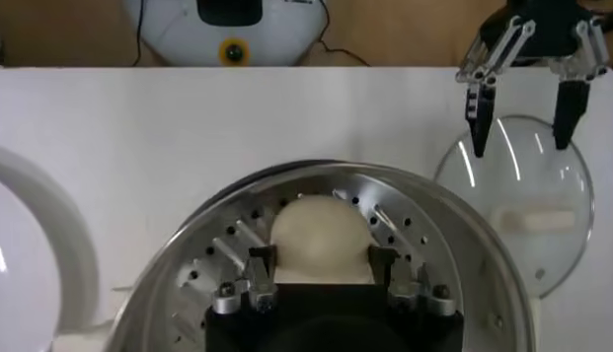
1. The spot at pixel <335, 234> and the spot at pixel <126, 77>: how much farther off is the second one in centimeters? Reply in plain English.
Depth-wise, the spot at pixel <126, 77> exceeds the spot at pixel <335, 234> by 14.4 centimeters.
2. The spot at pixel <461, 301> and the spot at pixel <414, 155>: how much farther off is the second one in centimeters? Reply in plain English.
Depth-wise, the spot at pixel <414, 155> exceeds the spot at pixel <461, 301> by 15.7 centimeters.
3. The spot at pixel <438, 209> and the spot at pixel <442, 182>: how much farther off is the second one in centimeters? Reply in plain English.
Depth-wise, the spot at pixel <442, 182> exceeds the spot at pixel <438, 209> by 19.4 centimeters.
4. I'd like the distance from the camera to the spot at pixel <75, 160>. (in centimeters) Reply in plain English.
Seen from the camera, the spot at pixel <75, 160> lies at a depth of 37.5 centimeters.
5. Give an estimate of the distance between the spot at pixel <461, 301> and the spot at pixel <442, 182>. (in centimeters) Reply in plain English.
Straight-line distance, the spot at pixel <461, 301> to the spot at pixel <442, 182>: 20.2 centimeters.
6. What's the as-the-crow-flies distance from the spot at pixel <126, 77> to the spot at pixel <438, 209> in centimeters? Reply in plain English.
The estimated distance from the spot at pixel <438, 209> to the spot at pixel <126, 77> is 36.8 centimeters.
